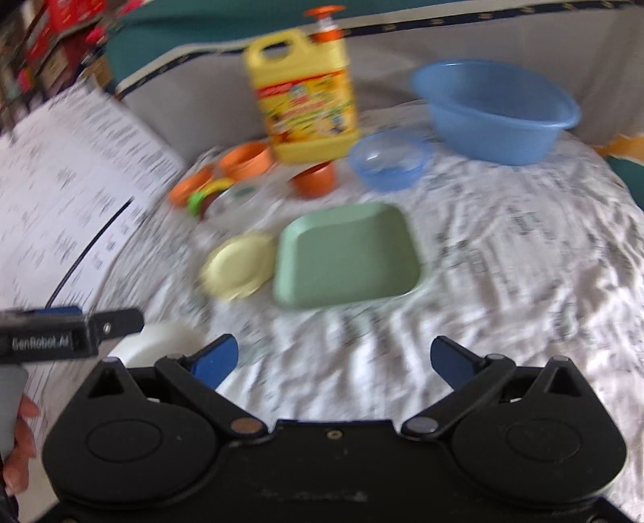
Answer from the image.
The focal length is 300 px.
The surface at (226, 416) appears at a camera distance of 0.058 metres.
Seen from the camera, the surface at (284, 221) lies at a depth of 0.380 metres.
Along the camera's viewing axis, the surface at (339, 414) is 0.205 metres out.
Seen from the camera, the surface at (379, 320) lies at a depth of 0.254 metres.
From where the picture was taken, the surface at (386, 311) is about 0.258 metres away.
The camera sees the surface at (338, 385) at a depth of 0.221 metres.
